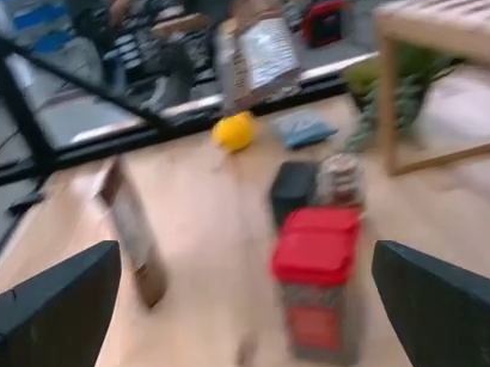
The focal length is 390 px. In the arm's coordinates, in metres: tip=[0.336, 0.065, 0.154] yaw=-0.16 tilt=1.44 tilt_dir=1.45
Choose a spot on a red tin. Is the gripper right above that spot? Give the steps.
Red tin: at (318, 275)
Going straight down, the gripper lands: below the image
Error right in the image ≈ 0.026 m
Error up in the image ≈ 0.079 m
Image right, in the arm's axes = (cos(yaw), sin(yaw)) = (cos(-0.16), sin(-0.16)) = (0.987, -0.159)
Image up, in the arm's axes = (-sin(yaw), cos(yaw)) = (0.159, 0.987)
Move = error right * image right + error up * image up = 0.026 * (0.987, -0.159) + 0.079 * (0.159, 0.987) = (0.038, 0.074) m
New position = tip + move = (0.336, 0.065) + (0.038, 0.074) = (0.374, 0.139) m
Distance to move = sqrt(0.038^2 + 0.074^2) = 0.083 m
Lined up (within 0.02 m)? 0.083 >= 0.02, so no
